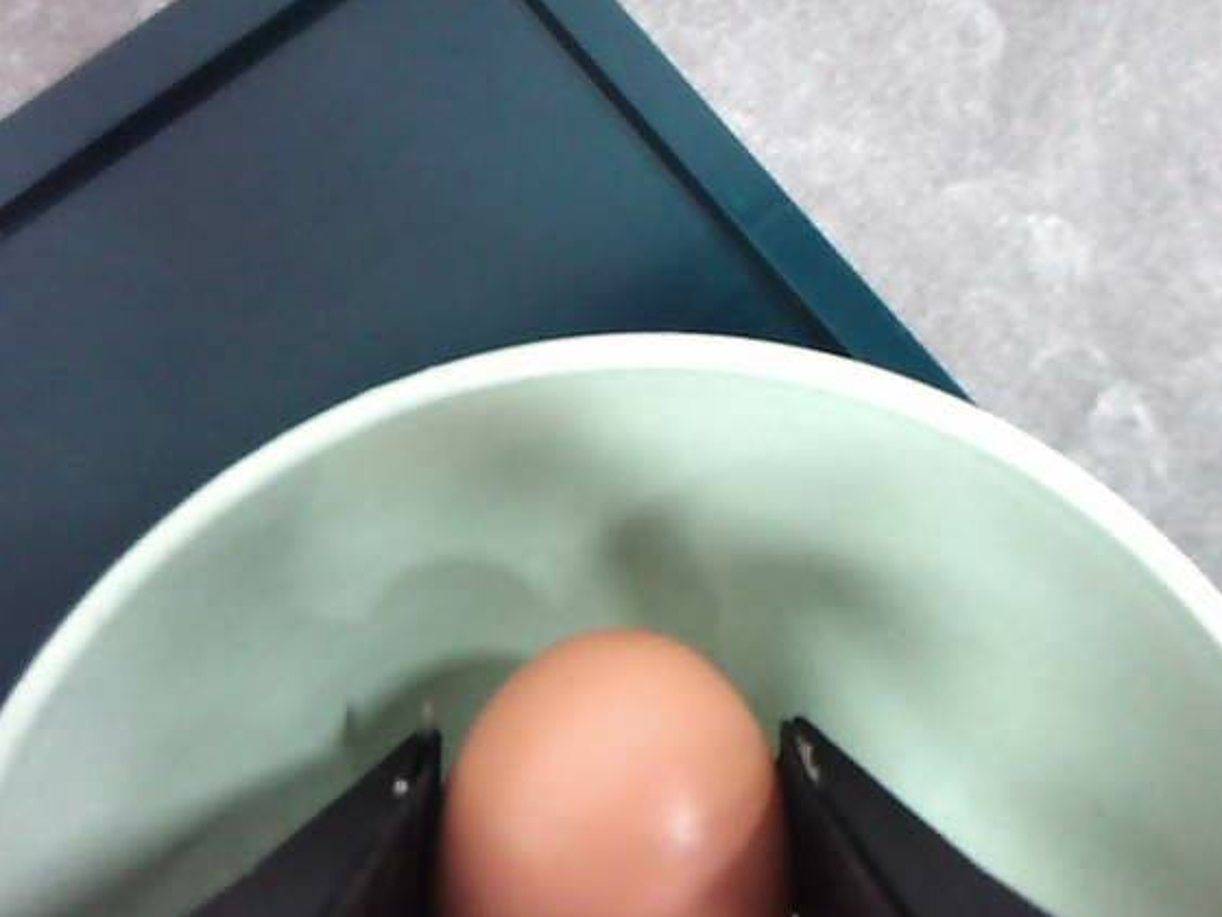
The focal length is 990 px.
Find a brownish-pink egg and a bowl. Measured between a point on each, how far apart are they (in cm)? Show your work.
Brownish-pink egg: pixel (614, 859), depth ≈ 9.7 cm
Bowl: pixel (941, 653), depth ≈ 12.0 cm
Difference across the image ≈ 4.3 cm
Depth difference = 12.0 − 9.7 = 2.3 cm
Distance = √(difference across the image² + depth difference²) = √(4.3² + 2.3²) = 4.9 cm
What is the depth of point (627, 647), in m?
0.11
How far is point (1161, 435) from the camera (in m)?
0.16
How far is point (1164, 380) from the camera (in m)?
0.16
